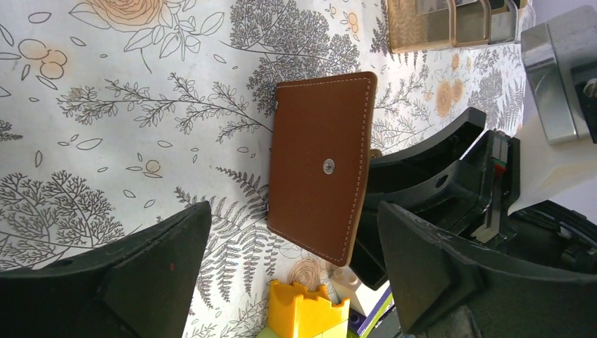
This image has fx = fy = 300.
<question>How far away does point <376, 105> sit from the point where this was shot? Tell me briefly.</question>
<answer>The camera is 11.7 inches from point <376, 105>.</answer>
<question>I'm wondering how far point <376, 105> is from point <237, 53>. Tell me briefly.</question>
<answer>I get 6.1 inches.</answer>
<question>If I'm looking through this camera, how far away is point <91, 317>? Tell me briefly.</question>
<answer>2.4 inches from the camera.</answer>
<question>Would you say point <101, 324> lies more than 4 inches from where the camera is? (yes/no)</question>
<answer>No.</answer>
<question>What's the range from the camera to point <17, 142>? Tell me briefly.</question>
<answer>Maybe 5.2 inches.</answer>
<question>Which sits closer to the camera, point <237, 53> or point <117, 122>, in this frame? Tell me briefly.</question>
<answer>That would be point <117, 122>.</answer>
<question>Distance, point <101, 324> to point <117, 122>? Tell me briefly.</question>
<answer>roughly 4.7 inches</answer>
